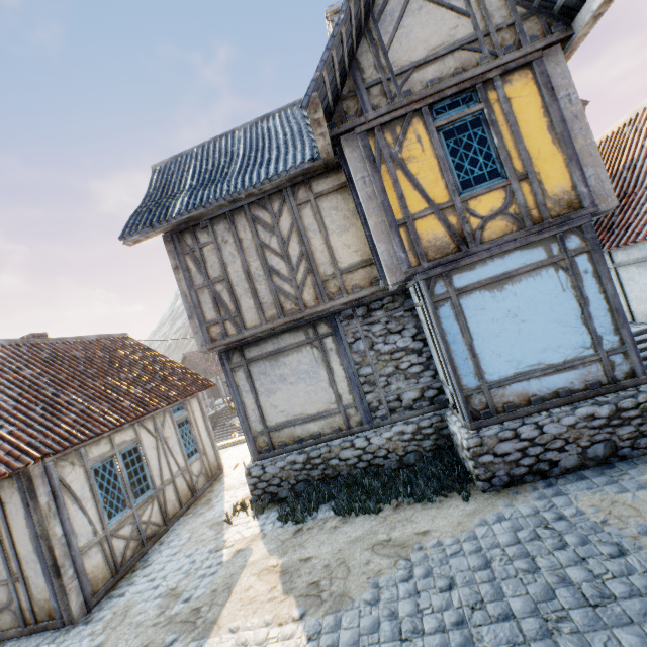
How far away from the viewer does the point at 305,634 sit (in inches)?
160

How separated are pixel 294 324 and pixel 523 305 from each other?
4.76 m

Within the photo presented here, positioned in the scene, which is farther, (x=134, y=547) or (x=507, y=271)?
(x=134, y=547)

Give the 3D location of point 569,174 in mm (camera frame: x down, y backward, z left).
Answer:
(-2604, -5648, -4298)

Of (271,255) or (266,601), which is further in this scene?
(271,255)

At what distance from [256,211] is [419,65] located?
4.21m

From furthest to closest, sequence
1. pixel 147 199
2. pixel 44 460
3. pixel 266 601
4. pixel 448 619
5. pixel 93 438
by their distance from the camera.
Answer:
pixel 147 199 > pixel 93 438 > pixel 44 460 > pixel 266 601 > pixel 448 619

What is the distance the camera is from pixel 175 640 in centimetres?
466

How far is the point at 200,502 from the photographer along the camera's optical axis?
9.34 meters

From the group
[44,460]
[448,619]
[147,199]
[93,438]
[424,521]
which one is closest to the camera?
[448,619]

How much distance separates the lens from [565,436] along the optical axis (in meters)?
5.40

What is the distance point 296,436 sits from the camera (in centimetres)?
797

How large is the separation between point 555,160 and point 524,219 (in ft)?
3.77

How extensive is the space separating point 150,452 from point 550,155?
1104 cm

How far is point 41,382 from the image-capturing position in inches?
314

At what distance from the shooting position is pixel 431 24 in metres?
5.90

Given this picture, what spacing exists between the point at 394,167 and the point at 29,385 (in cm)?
949

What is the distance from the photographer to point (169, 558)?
6906 mm

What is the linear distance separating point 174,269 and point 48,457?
448 centimetres

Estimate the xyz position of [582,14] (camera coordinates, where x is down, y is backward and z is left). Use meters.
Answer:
(-5.01, -5.25, -4.21)

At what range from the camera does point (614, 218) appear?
24.4 feet

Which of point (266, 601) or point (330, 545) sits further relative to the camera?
point (330, 545)

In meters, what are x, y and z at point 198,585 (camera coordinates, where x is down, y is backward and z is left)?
(4.62, -5.69, 2.20)
